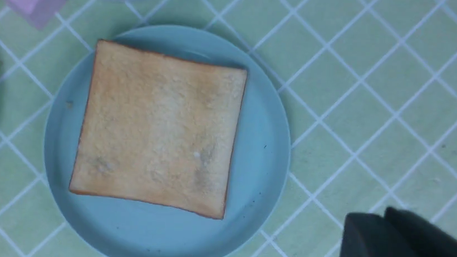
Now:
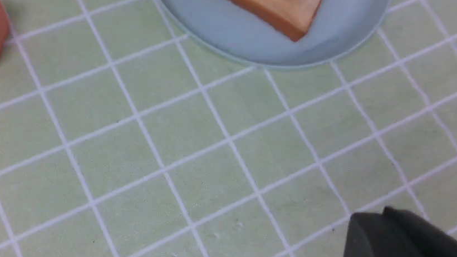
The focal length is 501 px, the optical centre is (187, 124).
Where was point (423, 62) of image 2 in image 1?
[335, 188]
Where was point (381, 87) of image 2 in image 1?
[301, 229]
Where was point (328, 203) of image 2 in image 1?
out of view
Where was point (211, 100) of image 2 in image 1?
out of view
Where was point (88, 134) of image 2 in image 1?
out of view
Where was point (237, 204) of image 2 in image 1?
out of view
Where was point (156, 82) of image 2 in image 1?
out of view
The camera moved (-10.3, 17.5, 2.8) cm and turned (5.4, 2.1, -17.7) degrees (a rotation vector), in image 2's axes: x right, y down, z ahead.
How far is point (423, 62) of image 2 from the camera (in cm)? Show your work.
Match in image 1: (335, 188)
Lens distortion: small
Without the rotation = (335, 188) rotated by (-5.4, -2.1, 17.7) degrees = (284, 275)
Shift in y = 275 - 62 = 213 px
Pixels from centre = 275 - 124 = 151 px
Depth = (focal length * move down - pixels from centre * move ahead) / shift = (501 * 17.5 - 151 * 2.8) / 213 = (8767.5 - 422.8) / 213 = 8344.7 / 213 = 39.2 cm
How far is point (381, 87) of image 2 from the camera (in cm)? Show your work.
Match in image 1: (301, 229)
Lens distortion: small
Without the rotation = (301, 229) rotated by (-5.4, -2.1, 17.7) degrees = (240, 306)
Shift in y = 306 - 87 = 219 px
Pixels from centre = 306 - 124 = 182 px
Depth = (focal length * move down - pixels from centre * move ahead) / shift = (501 * 17.5 - 182 * 2.8) / 219 = (8767.5 - 509.6) / 219 = 8257.9 / 219 = 37.7 cm
